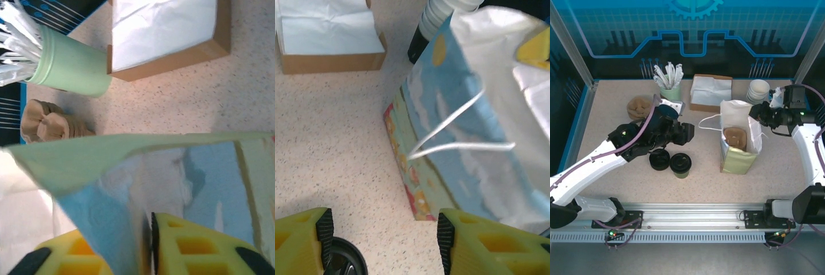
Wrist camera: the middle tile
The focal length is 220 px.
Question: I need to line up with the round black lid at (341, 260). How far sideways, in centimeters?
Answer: 4.6 centimeters left

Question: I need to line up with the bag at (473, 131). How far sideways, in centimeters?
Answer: 8.3 centimeters right

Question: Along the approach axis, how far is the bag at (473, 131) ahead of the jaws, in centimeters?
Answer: approx. 12.2 centimeters

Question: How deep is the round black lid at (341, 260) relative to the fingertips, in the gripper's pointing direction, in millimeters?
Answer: approx. 83 millimeters

